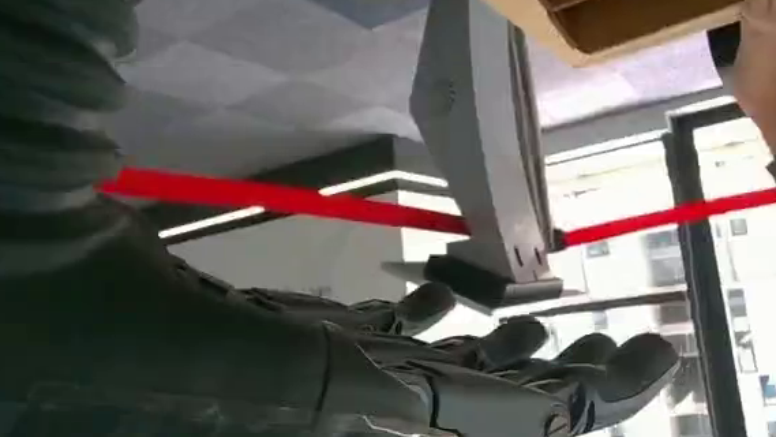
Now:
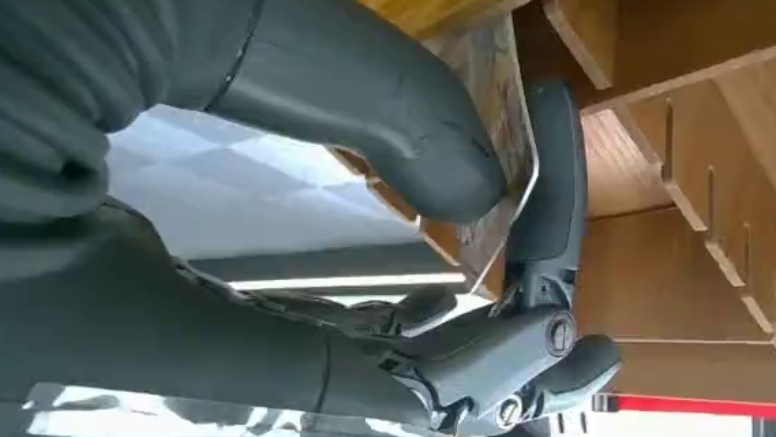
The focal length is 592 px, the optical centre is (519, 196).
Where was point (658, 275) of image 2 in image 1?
out of view
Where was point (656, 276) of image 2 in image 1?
out of view
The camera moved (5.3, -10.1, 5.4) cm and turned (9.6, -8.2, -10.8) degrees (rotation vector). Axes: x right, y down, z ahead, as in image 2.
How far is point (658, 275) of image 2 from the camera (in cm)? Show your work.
Match in image 1: out of view, so can't triangulate
Depth ≈ 24.8 cm
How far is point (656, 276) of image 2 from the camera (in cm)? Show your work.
Match in image 1: out of view, so can't triangulate
Depth ≈ 24.8 cm
